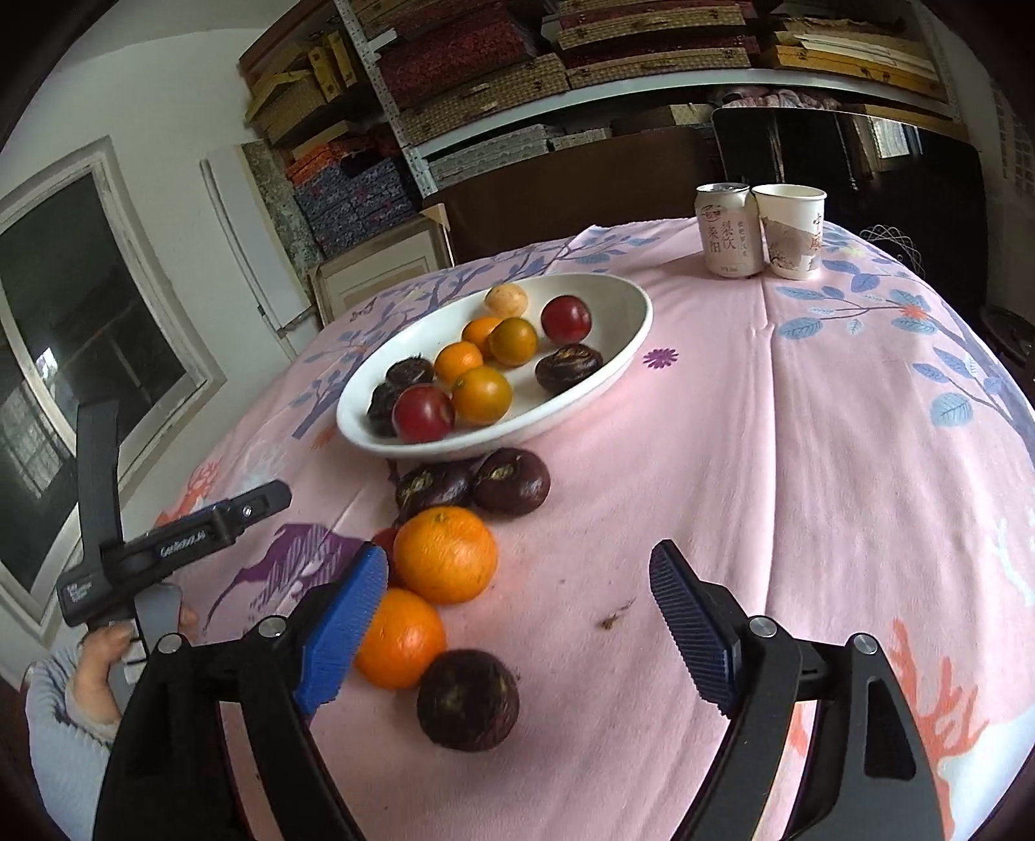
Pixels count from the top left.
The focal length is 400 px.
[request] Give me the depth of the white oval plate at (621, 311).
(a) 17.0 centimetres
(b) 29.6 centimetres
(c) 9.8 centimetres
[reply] (b)
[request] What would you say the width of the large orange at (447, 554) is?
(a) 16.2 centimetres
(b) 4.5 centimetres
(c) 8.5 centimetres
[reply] (b)
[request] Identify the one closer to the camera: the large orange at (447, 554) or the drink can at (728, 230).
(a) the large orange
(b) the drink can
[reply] (a)
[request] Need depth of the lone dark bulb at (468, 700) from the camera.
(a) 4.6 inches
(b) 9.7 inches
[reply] (a)
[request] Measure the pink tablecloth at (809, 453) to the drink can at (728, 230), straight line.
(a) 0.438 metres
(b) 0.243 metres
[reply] (b)
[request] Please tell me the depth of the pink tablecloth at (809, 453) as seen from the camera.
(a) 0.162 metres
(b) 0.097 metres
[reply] (a)
